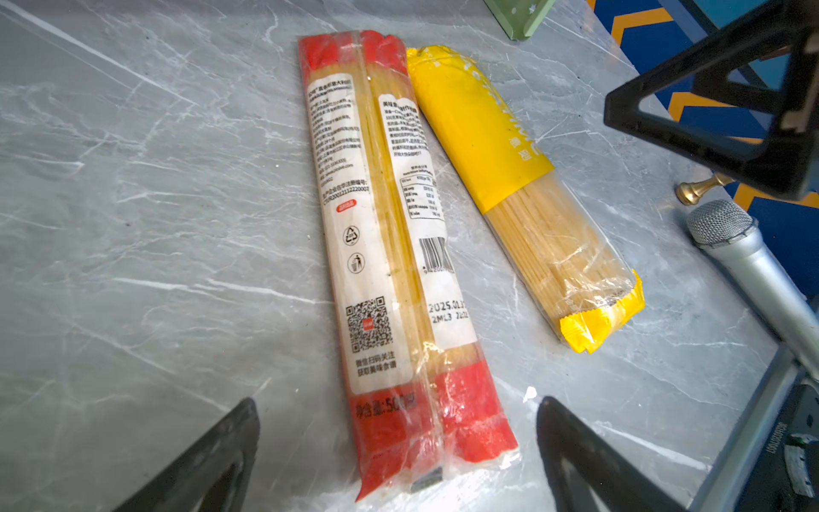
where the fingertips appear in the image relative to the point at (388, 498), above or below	above
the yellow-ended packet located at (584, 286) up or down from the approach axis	down
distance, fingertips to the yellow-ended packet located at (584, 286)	176 millimetres
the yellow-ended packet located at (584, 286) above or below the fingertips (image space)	above
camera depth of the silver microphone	299 millimetres
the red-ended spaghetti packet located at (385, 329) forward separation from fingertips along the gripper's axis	56 millimetres
